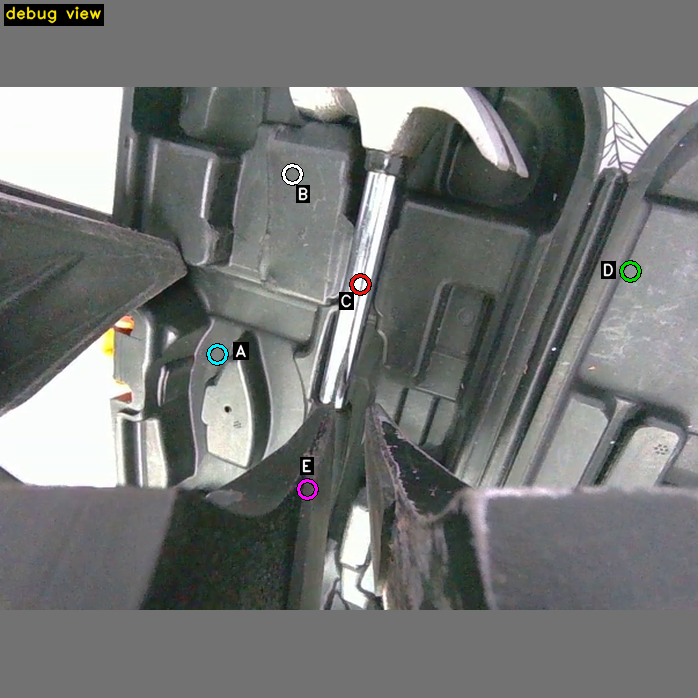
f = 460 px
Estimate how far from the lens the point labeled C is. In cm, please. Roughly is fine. 14
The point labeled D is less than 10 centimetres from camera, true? no
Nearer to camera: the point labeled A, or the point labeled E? point labeled E
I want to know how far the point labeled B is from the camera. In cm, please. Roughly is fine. 14
